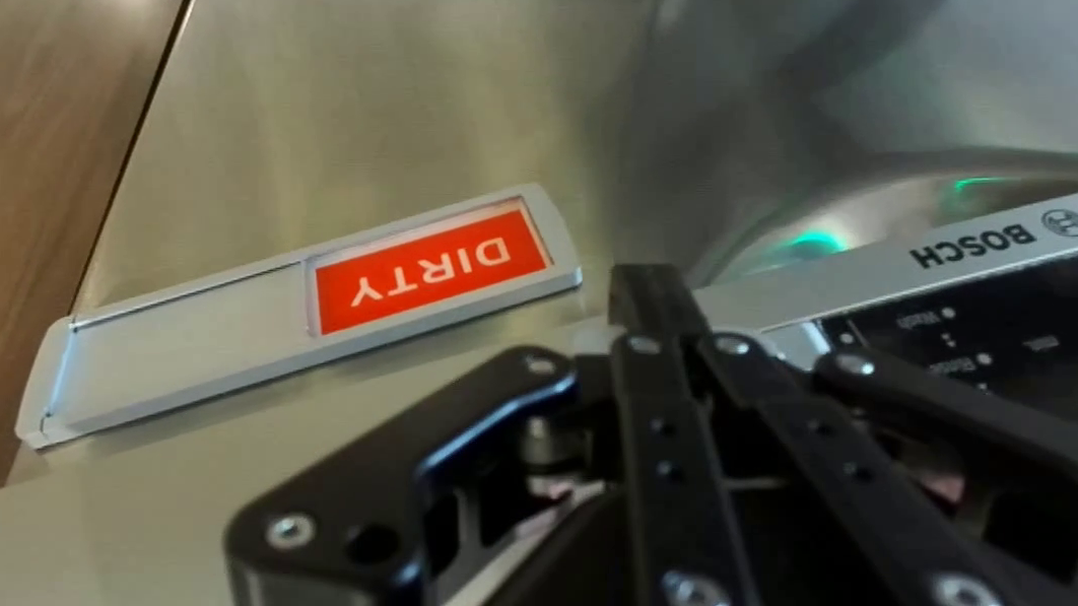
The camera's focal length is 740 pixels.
Input: Turned upside down by a half turn, would the image show the red DIRTY sign in its left half?
Output: no
Input: If this photo were mirrored top-to-bottom, would the red DIRTY sign appear on the right or left of the dark display?
Output: left
